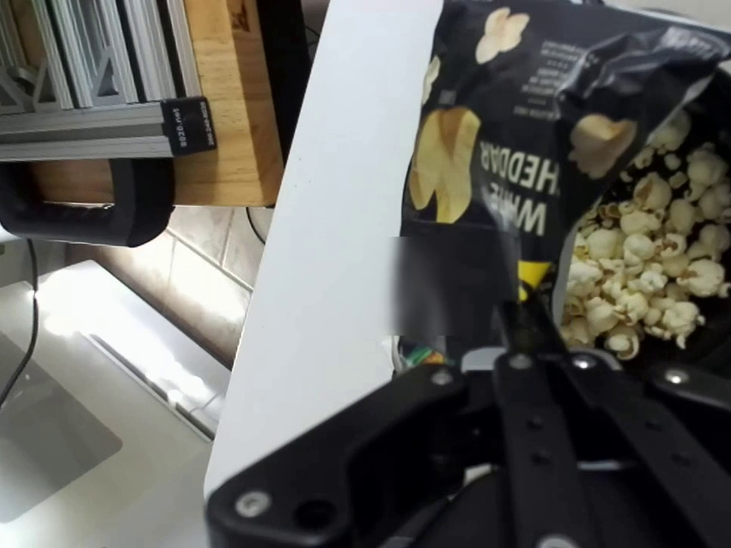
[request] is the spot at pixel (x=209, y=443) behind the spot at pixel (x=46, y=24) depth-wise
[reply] Yes.
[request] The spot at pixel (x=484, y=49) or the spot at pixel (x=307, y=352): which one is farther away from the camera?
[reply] The spot at pixel (x=307, y=352).
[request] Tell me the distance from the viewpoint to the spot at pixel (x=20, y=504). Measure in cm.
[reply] 119.8 cm.
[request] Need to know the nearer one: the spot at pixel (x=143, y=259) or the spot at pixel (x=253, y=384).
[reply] The spot at pixel (x=253, y=384).
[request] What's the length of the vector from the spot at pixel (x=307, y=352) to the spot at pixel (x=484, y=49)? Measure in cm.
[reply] 32.2 cm.
